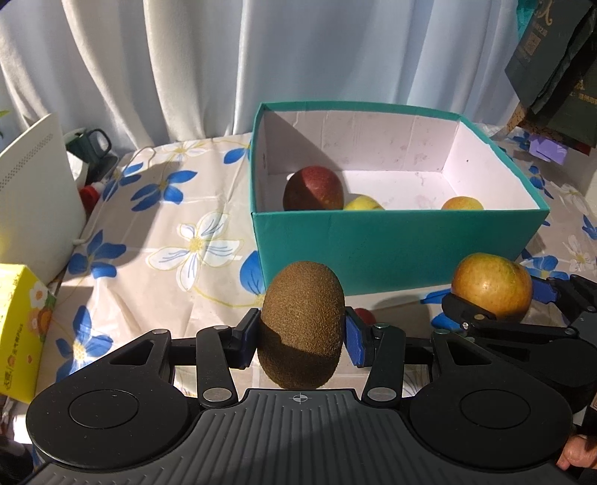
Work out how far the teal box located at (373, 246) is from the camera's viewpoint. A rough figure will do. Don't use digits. Two hundred two millimetres.
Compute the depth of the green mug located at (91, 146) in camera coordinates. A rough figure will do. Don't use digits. Three hundred ninety millimetres.
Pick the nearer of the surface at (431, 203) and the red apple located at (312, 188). The red apple located at (312, 188).
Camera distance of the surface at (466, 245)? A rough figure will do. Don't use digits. Two hundred eleven millimetres.
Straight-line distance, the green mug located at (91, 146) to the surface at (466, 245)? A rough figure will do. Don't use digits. Five hundred ninety millimetres.
